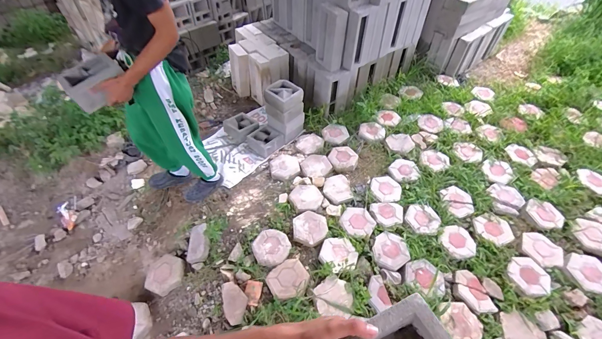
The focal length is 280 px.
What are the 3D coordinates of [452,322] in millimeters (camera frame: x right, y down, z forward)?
(709, 714, 1293)

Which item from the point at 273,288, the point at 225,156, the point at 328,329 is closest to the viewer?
the point at 328,329

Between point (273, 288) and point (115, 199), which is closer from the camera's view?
point (273, 288)

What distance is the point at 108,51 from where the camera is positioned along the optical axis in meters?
1.057

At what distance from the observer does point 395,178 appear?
6.174 feet

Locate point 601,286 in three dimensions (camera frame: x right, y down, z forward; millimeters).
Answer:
(1512, 587, 1391)

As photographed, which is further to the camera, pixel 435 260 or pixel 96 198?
pixel 96 198

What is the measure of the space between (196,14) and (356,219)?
2088mm

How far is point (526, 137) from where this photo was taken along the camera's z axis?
6.780 ft

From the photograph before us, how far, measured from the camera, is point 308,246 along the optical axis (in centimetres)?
155.7

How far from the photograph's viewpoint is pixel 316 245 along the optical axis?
1.554 meters

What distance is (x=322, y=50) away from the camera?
2.138 m

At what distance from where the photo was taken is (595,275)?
1.419 m

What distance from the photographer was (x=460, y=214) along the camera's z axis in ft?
5.502

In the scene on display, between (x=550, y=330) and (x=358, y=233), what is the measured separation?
0.975 m

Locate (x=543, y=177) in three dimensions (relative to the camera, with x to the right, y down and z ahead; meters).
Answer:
(1.609, 0.052, 1.832)

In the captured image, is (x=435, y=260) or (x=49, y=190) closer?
(x=435, y=260)

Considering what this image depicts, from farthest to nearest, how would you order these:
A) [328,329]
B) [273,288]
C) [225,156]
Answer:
1. [225,156]
2. [273,288]
3. [328,329]

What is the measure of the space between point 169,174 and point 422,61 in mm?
2303

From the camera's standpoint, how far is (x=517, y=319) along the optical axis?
133.5 centimetres

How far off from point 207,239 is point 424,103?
1.994m

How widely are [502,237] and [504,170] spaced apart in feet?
1.780

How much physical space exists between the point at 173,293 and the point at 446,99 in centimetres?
246.3
